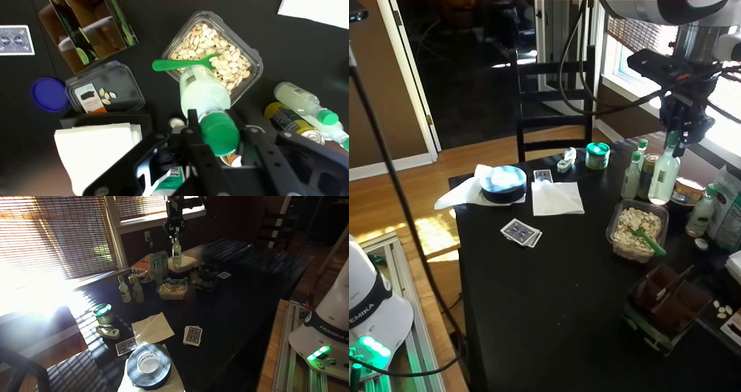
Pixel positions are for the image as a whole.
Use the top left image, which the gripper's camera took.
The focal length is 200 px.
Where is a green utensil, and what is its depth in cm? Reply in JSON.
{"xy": [177, 65], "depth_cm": 40.0}
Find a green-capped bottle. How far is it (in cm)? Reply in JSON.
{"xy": [204, 92], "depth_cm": 18.7}
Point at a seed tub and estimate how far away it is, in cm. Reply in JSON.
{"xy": [238, 38], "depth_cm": 39.2}
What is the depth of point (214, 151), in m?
0.139
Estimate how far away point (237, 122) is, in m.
0.144
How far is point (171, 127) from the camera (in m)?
0.510
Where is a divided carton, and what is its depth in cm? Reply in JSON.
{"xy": [122, 24], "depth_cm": 38.2}
